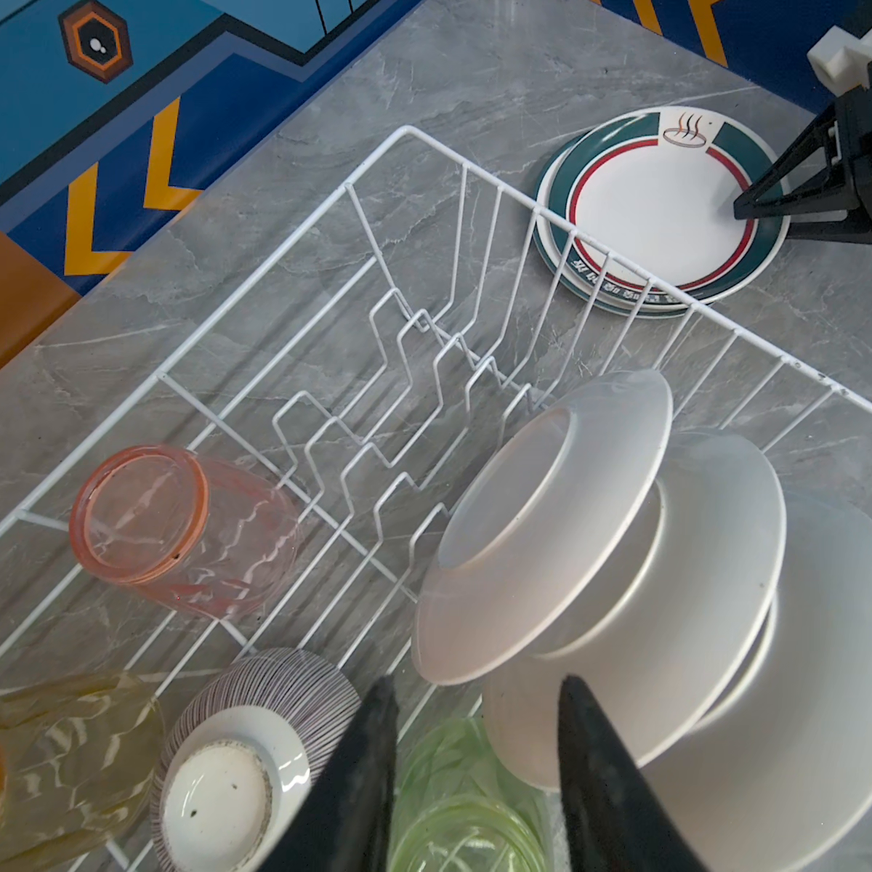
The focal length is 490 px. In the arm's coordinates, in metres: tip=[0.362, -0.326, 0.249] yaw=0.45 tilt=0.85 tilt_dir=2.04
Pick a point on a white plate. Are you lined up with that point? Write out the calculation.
White plate: pixel (657, 661)
Going straight down, the gripper lands at: (480, 676)
Offset right in the image ≈ 0.062 m
Offset up in the image ≈ 0.004 m
Image right, in the arm's axes = (cos(yaw), sin(yaw)) = (cos(0.45), sin(0.45)) = (0.900, 0.435)
Image up, in the arm's axes = (-sin(yaw), cos(yaw)) = (-0.435, 0.900)
Move = offset right × image right + offset up × image up = 0.062 × (0.900, 0.435) + 0.004 × (-0.435, 0.900) = (0.054, 0.031) m
New position = tip + move = (0.362, -0.326) + (0.054, 0.031) = (0.416, -0.295) m
Length of the move = √(0.054² + 0.031²) = 0.062 m
Lined up (within 0.02 m)? 0.062 ≥ 0.02, so no
